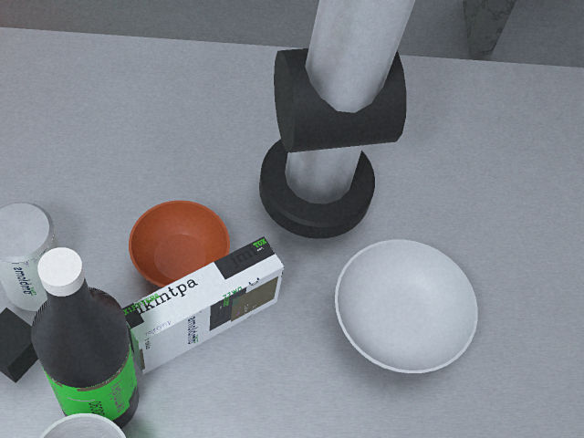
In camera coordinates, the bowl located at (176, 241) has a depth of 93.9 cm.
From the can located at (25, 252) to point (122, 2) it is 127.6 cm.
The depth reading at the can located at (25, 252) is 78.5 cm.
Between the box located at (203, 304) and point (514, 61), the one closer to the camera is the box located at (203, 304).
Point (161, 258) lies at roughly 92.6 cm from the camera.
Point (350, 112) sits 79.5 cm from the camera.
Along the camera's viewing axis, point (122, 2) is 193.7 cm out.
